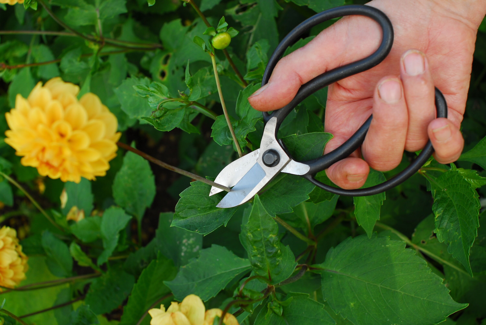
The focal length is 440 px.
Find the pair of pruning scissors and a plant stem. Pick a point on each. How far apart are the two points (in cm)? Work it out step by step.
Pair of pruning scissors: at (277, 152), depth ≈ 31.1 cm
Plant stem: at (172, 167), depth ≈ 30.9 cm
Difference in the image plane ≈ 7.5 cm
Depth difference = 31.1 − 30.9 = 0.2 cm
Total distance = √(difference in the image plane² + depth difference²) = √(7.5² + 0.2²) = 7.5 cm
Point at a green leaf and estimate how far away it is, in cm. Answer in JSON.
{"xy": [456, 213], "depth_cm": 32.3}
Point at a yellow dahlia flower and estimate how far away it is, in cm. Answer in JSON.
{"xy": [63, 131], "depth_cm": 34.4}
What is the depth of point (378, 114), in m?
0.29
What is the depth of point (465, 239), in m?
0.32
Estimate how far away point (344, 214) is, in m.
0.42
